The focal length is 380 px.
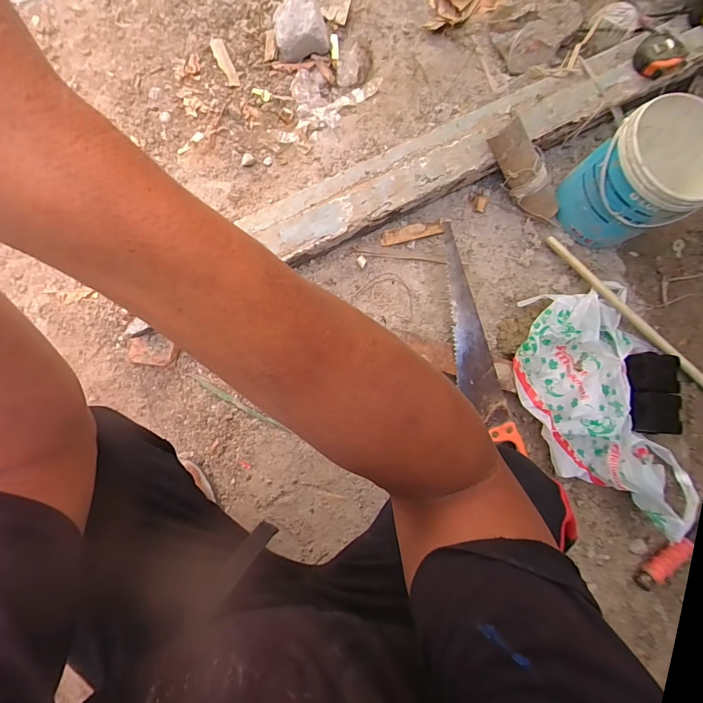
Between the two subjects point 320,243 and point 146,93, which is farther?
point 146,93

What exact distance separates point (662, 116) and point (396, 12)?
21.71 inches

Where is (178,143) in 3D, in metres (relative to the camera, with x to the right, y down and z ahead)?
(-0.347, -0.417, 0.768)

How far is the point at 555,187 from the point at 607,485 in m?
0.553

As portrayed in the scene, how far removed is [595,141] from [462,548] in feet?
2.917

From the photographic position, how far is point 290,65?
0.793 metres

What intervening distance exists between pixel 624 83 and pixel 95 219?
37.17 inches

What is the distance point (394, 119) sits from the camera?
2.499ft

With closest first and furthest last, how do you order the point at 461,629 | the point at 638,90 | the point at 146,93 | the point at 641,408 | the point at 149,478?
the point at 461,629 < the point at 149,478 < the point at 641,408 < the point at 638,90 < the point at 146,93

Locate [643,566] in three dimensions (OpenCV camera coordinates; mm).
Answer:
(449, 331, 592)

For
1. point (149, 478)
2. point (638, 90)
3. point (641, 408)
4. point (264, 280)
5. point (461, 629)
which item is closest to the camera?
point (264, 280)

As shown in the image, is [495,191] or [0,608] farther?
[495,191]

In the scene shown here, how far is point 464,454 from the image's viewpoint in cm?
20.5

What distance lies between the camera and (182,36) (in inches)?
32.48

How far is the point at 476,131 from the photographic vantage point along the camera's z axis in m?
0.675

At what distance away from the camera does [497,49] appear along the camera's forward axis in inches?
30.29

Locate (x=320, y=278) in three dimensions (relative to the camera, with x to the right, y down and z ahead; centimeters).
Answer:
(-5.7, -13.3, 69.4)

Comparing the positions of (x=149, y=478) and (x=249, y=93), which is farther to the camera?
(x=249, y=93)

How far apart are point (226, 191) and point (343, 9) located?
46.3cm

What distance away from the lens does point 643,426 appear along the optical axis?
23.53 inches

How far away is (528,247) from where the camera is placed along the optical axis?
0.715 m

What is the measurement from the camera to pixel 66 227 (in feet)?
0.299

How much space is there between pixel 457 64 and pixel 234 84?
0.457m
